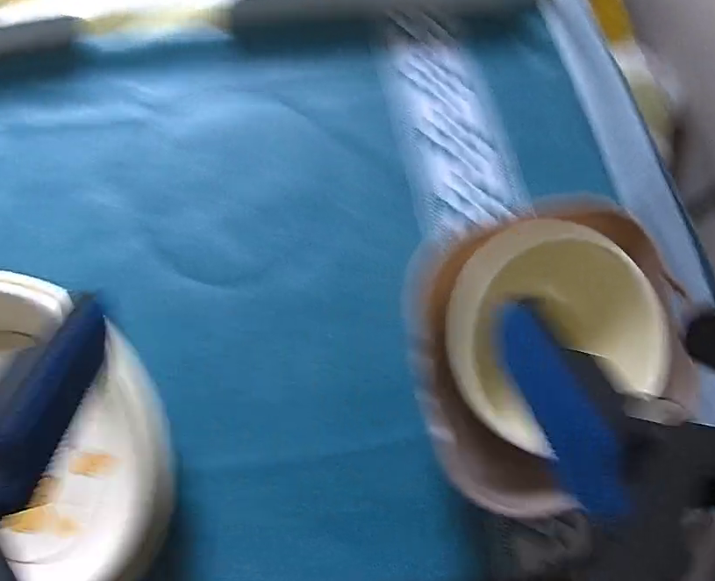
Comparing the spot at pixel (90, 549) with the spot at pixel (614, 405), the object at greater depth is the spot at pixel (90, 549).
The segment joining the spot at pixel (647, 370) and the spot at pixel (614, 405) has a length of 15.8 centimeters.
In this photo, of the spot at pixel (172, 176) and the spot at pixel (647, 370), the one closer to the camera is the spot at pixel (647, 370).
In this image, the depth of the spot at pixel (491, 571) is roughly 25.1 centimeters.
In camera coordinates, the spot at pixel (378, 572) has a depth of 24.8 centimeters.
